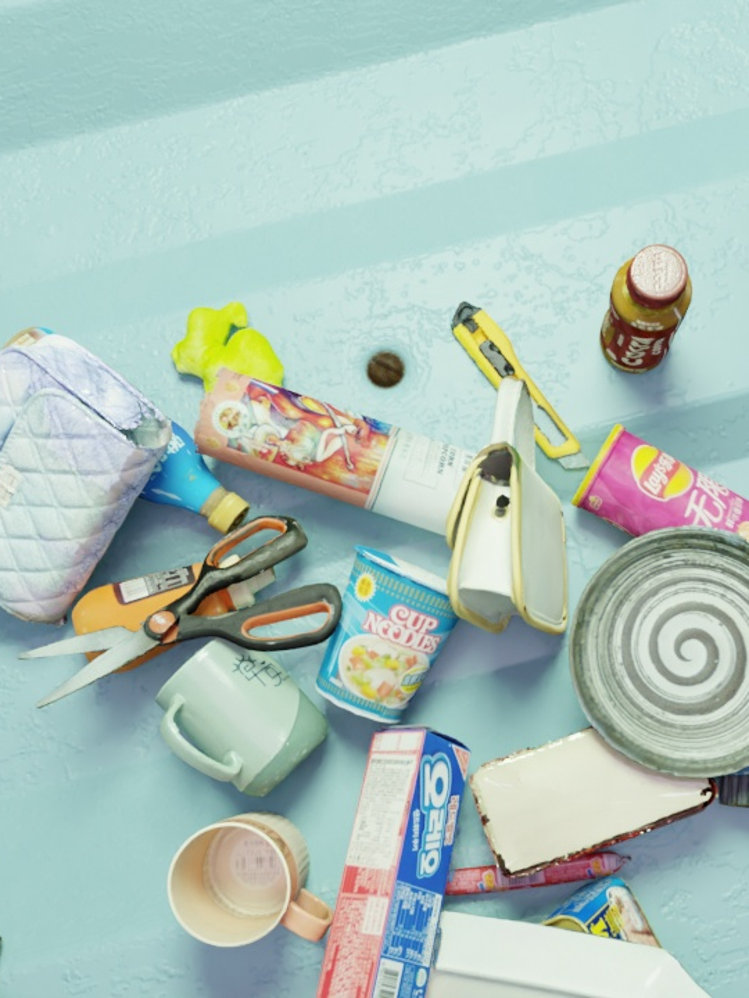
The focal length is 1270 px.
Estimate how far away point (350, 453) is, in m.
0.922
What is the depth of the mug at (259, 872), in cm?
91.1
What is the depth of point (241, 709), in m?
0.885
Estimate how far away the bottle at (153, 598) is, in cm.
96.3
